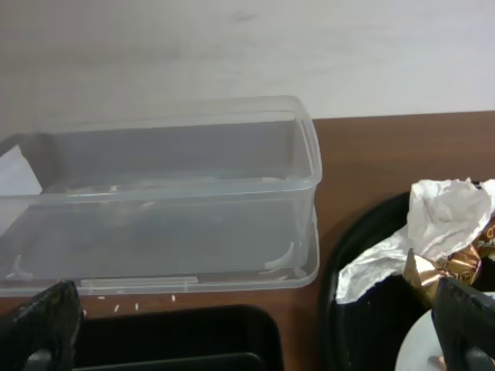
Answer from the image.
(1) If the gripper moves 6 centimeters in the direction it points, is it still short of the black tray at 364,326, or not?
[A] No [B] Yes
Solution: B
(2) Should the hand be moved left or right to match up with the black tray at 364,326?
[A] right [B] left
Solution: A
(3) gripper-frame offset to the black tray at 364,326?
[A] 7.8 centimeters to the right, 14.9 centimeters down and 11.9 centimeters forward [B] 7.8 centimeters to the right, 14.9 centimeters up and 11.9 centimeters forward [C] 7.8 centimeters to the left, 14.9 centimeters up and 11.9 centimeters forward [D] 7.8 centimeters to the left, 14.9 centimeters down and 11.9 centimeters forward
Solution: A
